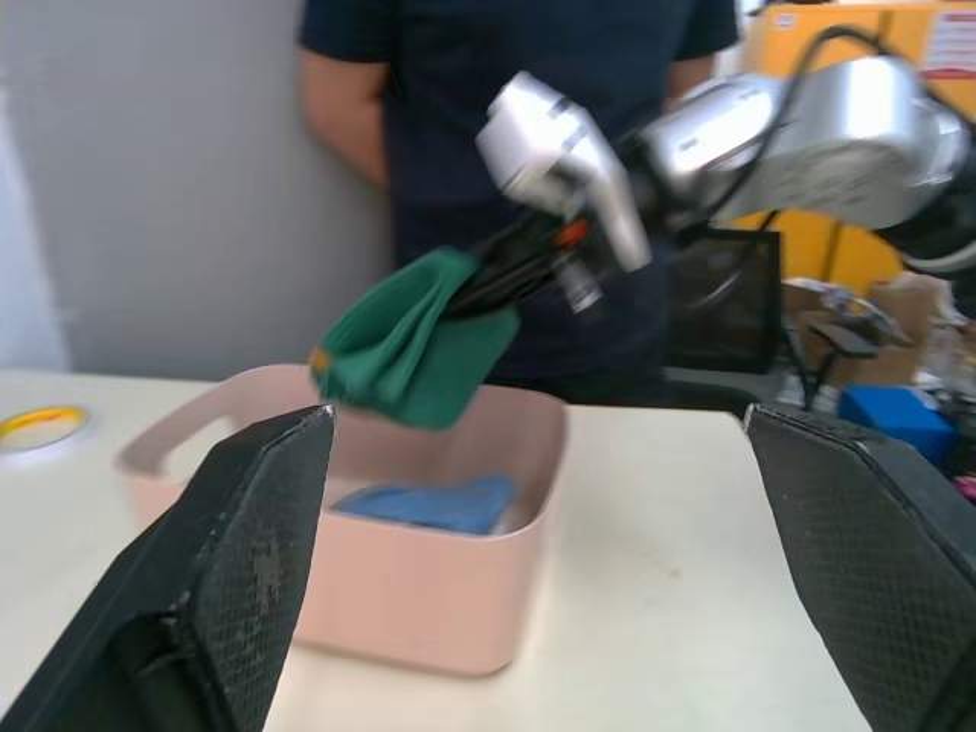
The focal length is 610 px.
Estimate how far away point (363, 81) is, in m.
0.606
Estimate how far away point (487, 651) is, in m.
0.301
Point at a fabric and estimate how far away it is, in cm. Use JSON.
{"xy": [407, 365], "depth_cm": 31.2}
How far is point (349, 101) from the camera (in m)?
0.618
